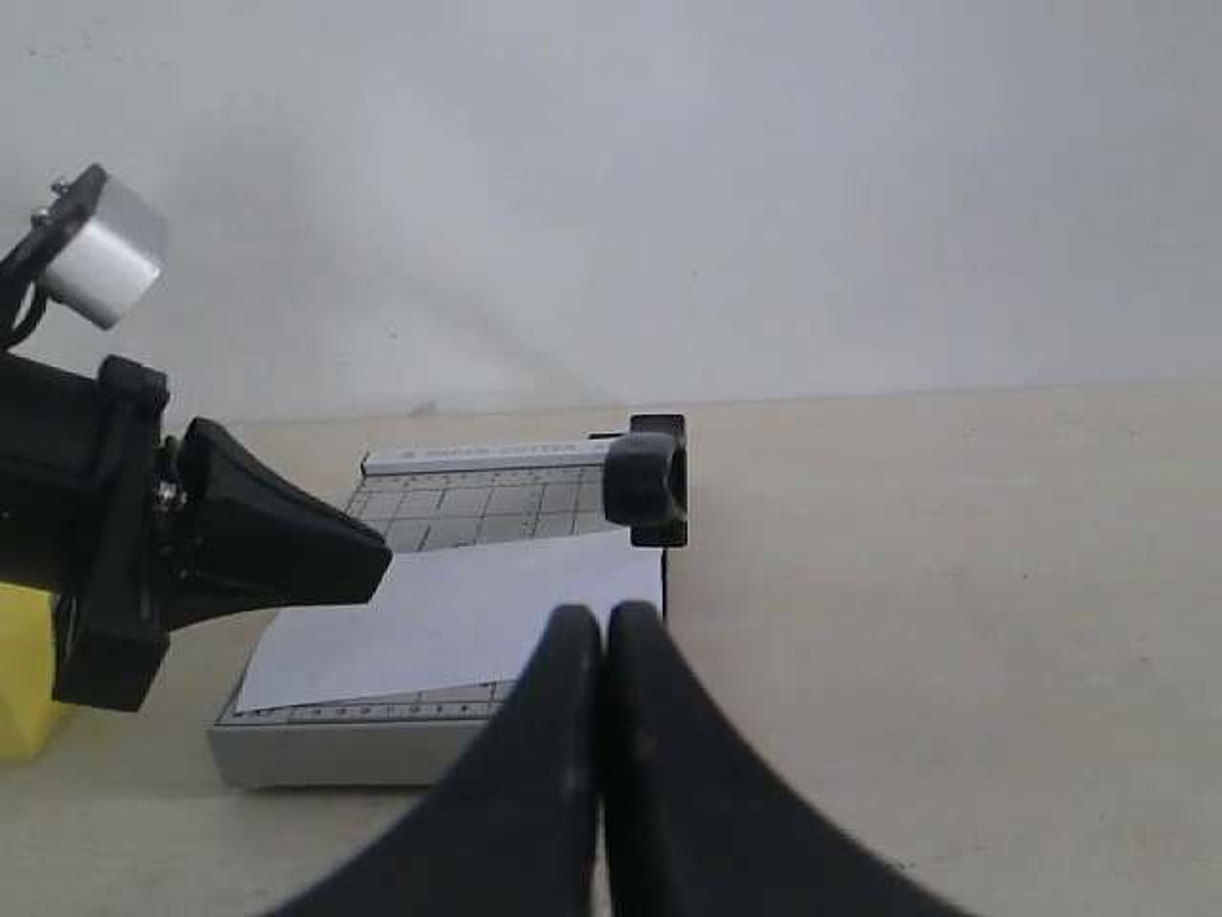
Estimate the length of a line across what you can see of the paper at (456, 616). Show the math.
True size ≈ 18.2 cm
Endpoints: (260, 642), (661, 590)
Size in the image = √((661 − 260)² + (642 − 590)²) = 404 px
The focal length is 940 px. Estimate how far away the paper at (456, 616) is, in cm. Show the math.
Distance = focal length × true size ÷ size in the image = 940 × 18.2 ÷ 404 = 42.3 cm
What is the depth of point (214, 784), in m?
0.404
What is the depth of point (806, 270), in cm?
64.1
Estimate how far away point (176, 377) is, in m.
0.726
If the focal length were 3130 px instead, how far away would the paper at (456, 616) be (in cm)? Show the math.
Distance = focal length × true size ÷ size in the image = 3130 × 18.2 ÷ 404 = 141.0 cm
